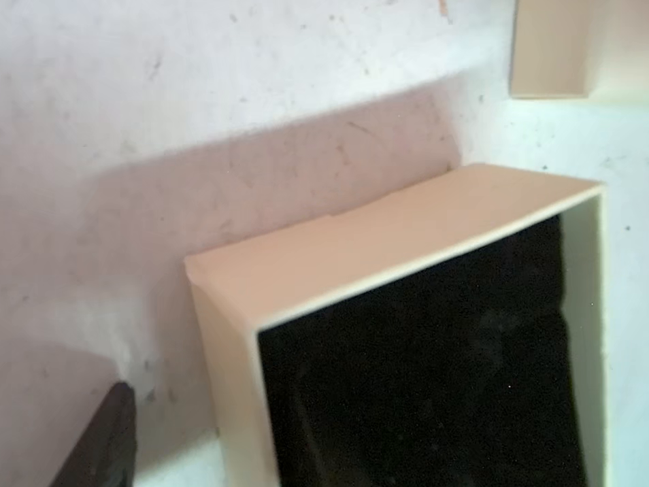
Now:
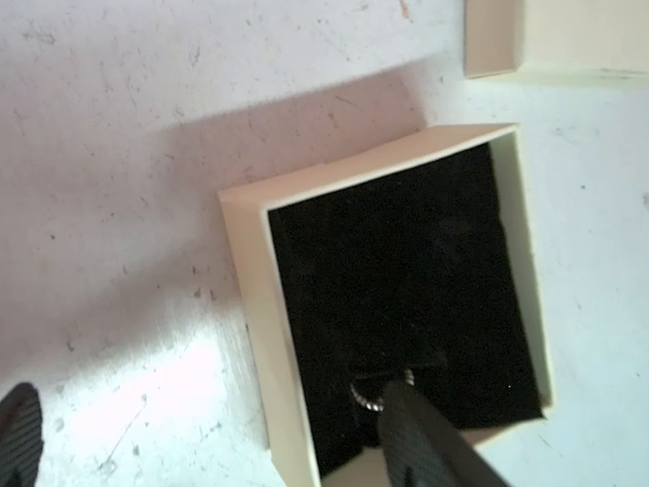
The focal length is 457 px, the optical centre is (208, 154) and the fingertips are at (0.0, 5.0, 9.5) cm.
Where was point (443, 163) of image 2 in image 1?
[499, 244]
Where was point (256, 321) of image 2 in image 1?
[230, 444]
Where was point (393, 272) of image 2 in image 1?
[419, 375]
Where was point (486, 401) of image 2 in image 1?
out of view
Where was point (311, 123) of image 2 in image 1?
[313, 159]
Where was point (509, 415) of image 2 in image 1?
out of view
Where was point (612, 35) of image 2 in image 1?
out of view
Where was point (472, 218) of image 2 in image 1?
[525, 311]
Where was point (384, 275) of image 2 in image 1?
[407, 379]
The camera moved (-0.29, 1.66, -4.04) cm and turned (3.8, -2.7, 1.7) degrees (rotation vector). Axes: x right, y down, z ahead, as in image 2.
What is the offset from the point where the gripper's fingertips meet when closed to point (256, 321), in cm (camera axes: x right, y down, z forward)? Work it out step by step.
Match in image 1: (230, 444)
Lens distortion: small
Corrected for the turn = (230, 444) rotated by (-3.8, 2.7, -1.7) degrees = (263, 489)
Parallax in y = 489 − 321 = 168 px
Pixels from centre = 489 − 154 = 335 px
Depth = (focal length × move down − pixels from centre × move ahead) ÷ parallax = (457 × 1.66 − 335 × (-4.04)) ÷ 168 = (758.62 − (-1353.4)) ÷ 168 = 2112.02 ÷ 168 = 12.6 cm
Right of the camera ≈ 1.3 cm
Down from the camera ≈ 4.3 cm
Offset = (right, down, depth) − fingertips = (1.3, 4.3, 12.6) − (0.0, 5.0, 9.5) = (1.3, -0.7, 3.1) cm
Between the fingers? no
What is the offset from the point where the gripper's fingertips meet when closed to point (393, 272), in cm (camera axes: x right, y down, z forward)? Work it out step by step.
Match in image 1: (419, 375)
Lens distortion: small
Corrected for the turn = (419, 375) rotated by (-3.8, 2.7, -1.7) degrees = (461, 413)
Parallax in y = 413 − 272 = 141 px
Pixels from centre = 413 − 154 = 259 px
Depth = (focal length × move down − pixels from centre × move ahead) ÷ parallax = (457 × 1.66 − 259 × (-4.04)) ÷ 141 = (758.62 − (-1046.36)) ÷ 141 = 1804.98 ÷ 141 = 12.8 cm
Right of the camera ≈ 5.2 cm
Down from the camera ≈ 3.1 cm
Offset = (right, down, depth) − fingertips = (5.2, 3.1, 12.8) − (0.0, 5.0, 9.5) = (5.2, -1.9, 3.3) cm
Between the fingers? no
